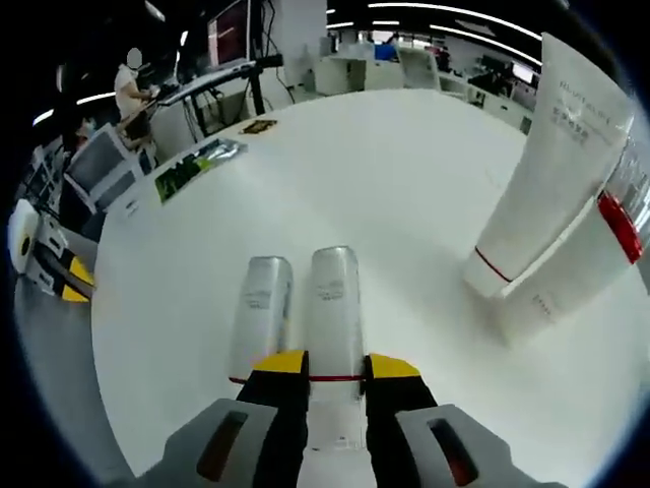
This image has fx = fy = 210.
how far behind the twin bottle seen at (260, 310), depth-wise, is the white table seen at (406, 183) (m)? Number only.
0.110
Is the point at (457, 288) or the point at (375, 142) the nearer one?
point at (457, 288)
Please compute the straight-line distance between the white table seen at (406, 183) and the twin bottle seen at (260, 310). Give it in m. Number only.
0.200
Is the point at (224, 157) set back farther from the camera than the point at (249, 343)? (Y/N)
Y
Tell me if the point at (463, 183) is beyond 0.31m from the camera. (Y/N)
N
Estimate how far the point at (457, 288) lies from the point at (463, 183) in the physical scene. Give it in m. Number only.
0.159
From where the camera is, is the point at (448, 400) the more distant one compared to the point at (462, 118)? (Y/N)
N
